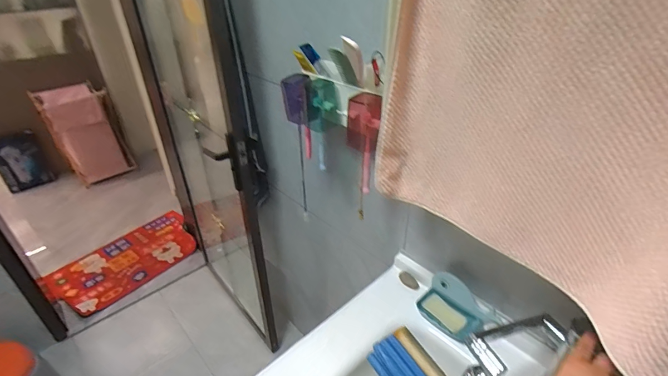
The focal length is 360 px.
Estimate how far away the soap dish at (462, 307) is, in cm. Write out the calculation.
Edge pixels: (434, 273), (499, 325)
True size ≈ 17.8 cm
Size in the image = √((499 - 434)² + (325 - 273)²) = 83 px
Depth = focal length · true size / size in the image = 360 · 17.8 / 83 = 77.2 cm
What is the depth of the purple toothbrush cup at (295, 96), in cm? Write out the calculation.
Edge pixels: (296, 73), (293, 123)
True size ≈ 11.7 cm
Size in the image = √((296 - 293)² + (123 - 73)²) = 50 px
Depth = focal length · true size / size in the image = 360 · 11.7 / 50 = 84.2 cm
